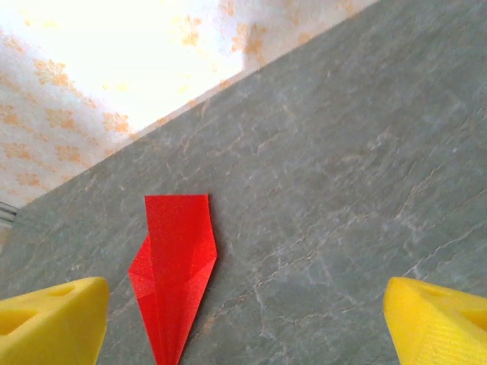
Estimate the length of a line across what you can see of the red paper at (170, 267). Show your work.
True size ≈ 16.5 cm
Endpoints: (152, 349), (188, 195)
Size in pixels = √((188 - 152)² + (349 - 195)²) = 158 px
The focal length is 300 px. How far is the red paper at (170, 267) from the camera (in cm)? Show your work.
Depth = focal length · true size / size in pixels = 300 · 16.5 / 158 = 31.3 cm
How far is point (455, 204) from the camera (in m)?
0.23
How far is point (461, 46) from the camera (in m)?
0.30
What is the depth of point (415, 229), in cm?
23.9
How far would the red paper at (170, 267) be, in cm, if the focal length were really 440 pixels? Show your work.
Depth = focal length · true size / size in pixels = 440 · 16.5 / 158 = 45.9 cm
